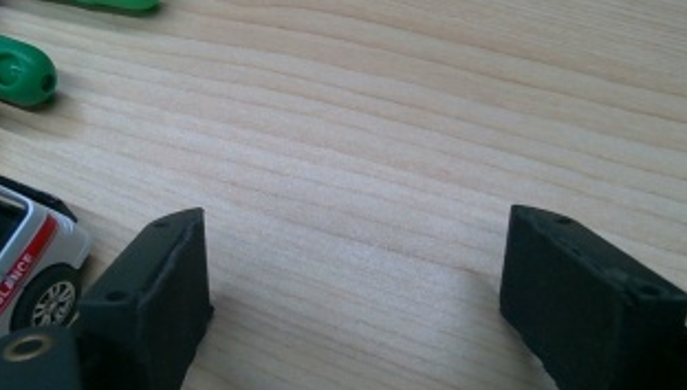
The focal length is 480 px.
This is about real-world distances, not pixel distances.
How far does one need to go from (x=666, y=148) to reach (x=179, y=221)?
0.126 metres

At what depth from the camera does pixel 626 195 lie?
0.124 m

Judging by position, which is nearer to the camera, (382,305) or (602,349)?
(602,349)

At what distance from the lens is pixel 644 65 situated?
0.149 metres

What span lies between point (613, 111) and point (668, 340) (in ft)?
0.300

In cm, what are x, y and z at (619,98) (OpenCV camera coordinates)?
(7.8, -2.7, 14.1)

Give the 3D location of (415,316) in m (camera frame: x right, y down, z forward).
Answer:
(0.015, 0.026, 0.104)

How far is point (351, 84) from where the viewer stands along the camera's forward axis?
0.457 feet

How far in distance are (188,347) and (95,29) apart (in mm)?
117

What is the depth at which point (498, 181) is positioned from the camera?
4.88 inches

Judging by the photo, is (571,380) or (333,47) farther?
(333,47)

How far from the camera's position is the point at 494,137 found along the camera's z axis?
0.431 ft

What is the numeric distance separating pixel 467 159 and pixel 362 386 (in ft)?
0.209

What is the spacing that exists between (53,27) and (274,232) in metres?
0.104

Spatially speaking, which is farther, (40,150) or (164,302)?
(40,150)

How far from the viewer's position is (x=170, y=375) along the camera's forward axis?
6.8 centimetres

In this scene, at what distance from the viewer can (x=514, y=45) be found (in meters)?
0.151

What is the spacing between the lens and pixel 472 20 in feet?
0.512

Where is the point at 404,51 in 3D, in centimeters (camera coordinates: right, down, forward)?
(1.8, -4.3, 14.7)

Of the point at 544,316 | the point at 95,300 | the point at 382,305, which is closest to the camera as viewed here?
the point at 95,300

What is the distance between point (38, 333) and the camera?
0.058 metres

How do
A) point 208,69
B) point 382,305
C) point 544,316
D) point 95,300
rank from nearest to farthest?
point 95,300
point 544,316
point 382,305
point 208,69
